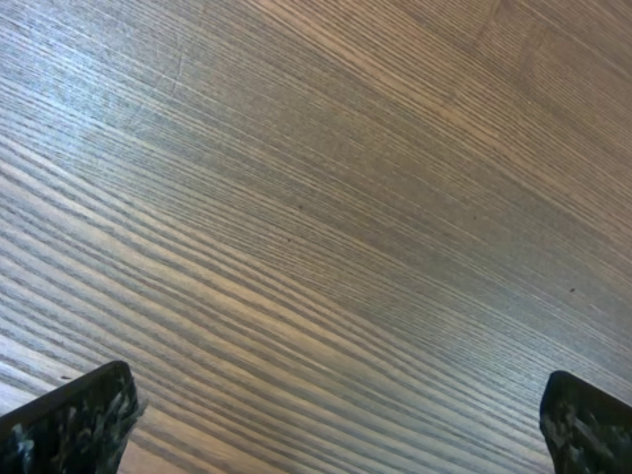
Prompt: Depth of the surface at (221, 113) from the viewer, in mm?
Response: 229 millimetres.

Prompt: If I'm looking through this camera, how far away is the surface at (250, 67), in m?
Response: Looks like 0.232 metres.

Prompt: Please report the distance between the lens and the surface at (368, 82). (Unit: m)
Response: Somewhere near 0.244 metres.

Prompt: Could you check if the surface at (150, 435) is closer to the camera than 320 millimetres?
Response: yep

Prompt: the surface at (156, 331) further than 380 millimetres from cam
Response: nope

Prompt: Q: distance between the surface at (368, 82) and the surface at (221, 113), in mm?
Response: About 84 millimetres, straight-line.

